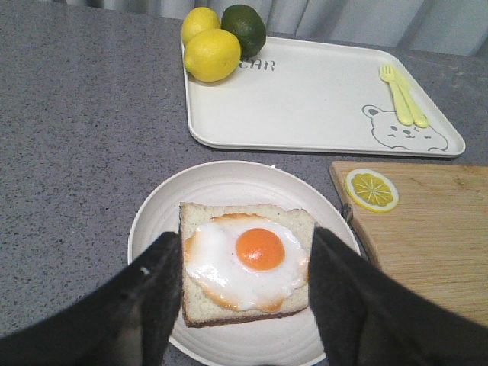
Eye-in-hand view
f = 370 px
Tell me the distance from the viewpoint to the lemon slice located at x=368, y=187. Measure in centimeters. 40.5 cm
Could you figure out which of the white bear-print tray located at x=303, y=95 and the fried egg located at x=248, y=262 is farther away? the white bear-print tray
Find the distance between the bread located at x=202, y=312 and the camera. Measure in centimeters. 27.8 cm
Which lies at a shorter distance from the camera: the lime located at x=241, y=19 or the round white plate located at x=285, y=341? the round white plate
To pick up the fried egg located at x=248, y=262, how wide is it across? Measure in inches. 3.5 in
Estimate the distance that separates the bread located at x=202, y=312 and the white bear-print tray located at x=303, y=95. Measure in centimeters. 35.6 cm
